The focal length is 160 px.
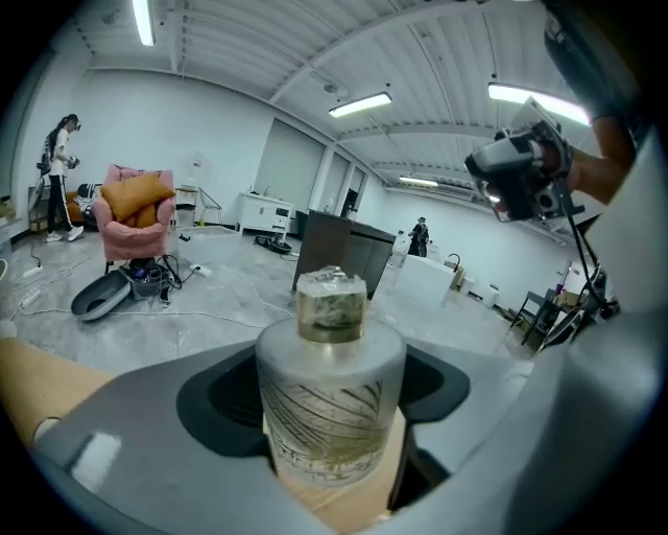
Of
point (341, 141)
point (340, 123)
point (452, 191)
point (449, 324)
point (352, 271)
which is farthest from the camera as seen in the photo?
point (452, 191)

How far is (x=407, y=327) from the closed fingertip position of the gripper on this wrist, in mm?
1601

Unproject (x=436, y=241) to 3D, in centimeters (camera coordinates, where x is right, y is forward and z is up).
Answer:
(366.1, 492.4, 86.6)

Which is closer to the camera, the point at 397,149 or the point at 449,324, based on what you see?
the point at 449,324

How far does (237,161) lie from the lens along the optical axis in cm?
245.5

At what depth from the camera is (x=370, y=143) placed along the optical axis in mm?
3474

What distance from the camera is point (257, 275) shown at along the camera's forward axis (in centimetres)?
154.0

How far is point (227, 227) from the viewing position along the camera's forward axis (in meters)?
2.85

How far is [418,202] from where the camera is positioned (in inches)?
205.59

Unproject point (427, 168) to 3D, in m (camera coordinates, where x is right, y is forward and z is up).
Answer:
(2.651, 3.606, 2.739)

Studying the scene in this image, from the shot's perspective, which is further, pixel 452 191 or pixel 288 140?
pixel 452 191

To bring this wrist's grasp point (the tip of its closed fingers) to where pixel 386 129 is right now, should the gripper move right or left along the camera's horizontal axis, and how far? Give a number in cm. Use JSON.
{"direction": "right", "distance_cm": 111.5}

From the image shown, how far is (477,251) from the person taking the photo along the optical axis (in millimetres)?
4012

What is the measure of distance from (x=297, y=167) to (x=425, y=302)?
3.95 meters

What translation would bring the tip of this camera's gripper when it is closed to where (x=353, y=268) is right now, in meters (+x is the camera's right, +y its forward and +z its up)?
(0.154, 1.118, 0.041)

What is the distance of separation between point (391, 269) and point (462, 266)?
2.78 metres

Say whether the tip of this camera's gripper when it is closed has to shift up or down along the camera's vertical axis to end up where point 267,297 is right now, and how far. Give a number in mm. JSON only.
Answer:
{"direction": "down", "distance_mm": 203}

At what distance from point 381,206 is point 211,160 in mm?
5852

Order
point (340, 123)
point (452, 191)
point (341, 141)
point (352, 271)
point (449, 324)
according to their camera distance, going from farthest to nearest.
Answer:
point (452, 191)
point (341, 141)
point (340, 123)
point (449, 324)
point (352, 271)

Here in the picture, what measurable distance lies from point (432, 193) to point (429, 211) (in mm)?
646

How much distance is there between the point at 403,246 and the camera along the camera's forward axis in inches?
218.94

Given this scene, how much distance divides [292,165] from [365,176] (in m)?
2.77

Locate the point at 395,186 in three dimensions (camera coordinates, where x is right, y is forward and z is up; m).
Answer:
(2.472, 5.616, 3.172)

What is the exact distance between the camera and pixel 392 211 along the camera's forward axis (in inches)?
233.39

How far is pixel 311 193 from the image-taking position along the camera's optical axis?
159.60 inches

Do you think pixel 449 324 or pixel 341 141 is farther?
pixel 341 141

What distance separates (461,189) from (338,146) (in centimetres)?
381.9
